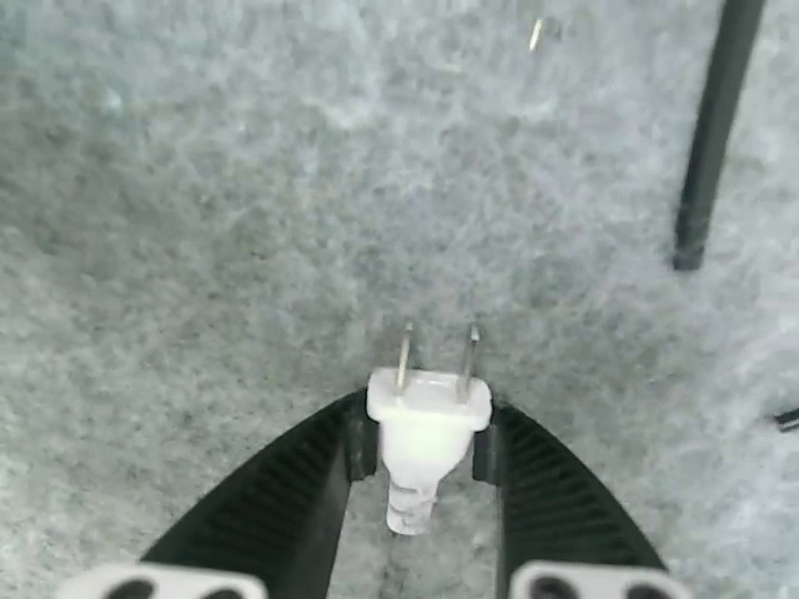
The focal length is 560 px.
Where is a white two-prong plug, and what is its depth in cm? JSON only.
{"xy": [428, 412], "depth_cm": 11.0}
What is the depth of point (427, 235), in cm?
11.0
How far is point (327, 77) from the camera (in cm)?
9.9
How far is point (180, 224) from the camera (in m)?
0.11
